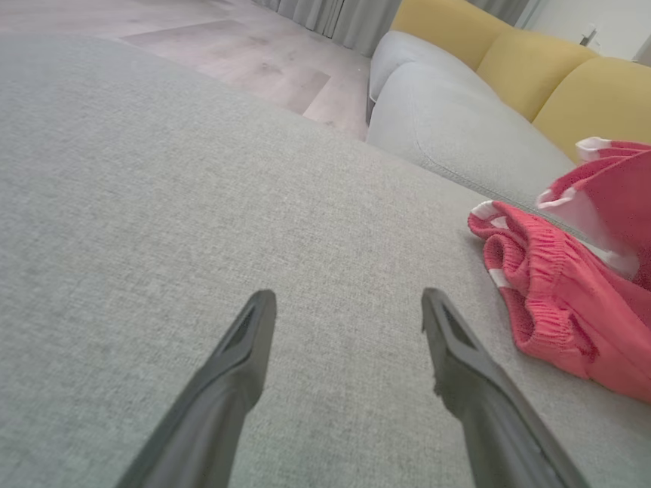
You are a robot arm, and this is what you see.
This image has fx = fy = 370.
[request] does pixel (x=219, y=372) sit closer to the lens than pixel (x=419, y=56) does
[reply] yes
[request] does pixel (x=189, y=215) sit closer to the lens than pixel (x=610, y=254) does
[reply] yes
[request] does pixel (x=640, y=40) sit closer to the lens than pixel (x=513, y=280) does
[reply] no
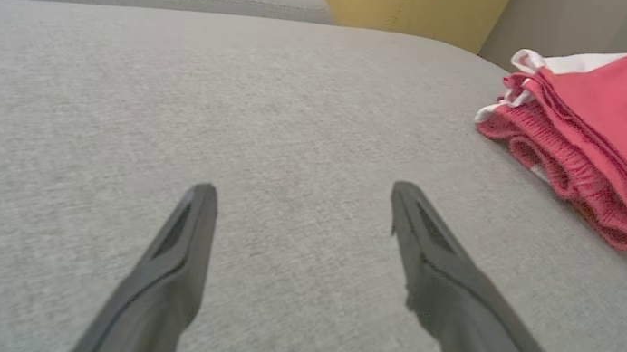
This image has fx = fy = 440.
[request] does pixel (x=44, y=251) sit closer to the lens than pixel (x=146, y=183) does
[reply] yes
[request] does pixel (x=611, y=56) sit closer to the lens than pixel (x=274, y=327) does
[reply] no
